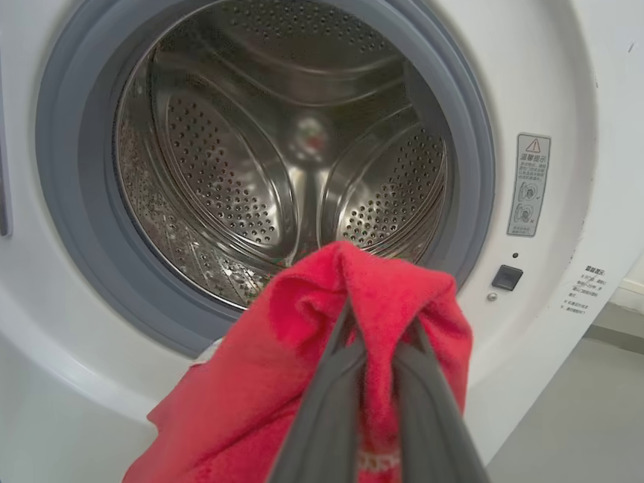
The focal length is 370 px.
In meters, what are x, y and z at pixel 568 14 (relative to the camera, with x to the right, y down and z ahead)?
(0.149, -0.139, 0.193)

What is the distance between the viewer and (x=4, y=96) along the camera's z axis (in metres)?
0.24

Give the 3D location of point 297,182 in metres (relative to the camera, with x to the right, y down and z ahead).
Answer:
(-0.038, -0.101, 0.626)

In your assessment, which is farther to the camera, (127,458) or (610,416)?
(610,416)

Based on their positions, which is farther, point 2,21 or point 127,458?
point 127,458

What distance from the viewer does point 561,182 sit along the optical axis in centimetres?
25.0

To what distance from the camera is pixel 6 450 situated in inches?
14.61

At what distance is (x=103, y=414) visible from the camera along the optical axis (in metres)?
0.34

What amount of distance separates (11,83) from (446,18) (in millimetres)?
270

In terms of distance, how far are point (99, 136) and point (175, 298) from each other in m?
0.15

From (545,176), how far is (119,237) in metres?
0.35

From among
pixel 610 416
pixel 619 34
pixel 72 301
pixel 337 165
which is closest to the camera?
pixel 619 34

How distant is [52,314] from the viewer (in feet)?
1.04

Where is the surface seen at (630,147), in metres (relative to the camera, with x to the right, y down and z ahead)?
(0.219, -0.067, 0.222)

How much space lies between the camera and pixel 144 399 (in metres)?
0.35

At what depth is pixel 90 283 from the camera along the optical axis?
305mm

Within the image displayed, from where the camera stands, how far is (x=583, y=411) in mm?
874

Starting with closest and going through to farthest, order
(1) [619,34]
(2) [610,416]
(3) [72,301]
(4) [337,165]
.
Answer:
(1) [619,34] < (3) [72,301] < (4) [337,165] < (2) [610,416]

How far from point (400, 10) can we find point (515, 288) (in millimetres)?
235

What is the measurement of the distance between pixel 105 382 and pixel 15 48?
264mm

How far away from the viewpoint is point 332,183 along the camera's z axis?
23.95 inches

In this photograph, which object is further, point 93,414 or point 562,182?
point 93,414

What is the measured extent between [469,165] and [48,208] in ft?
0.98
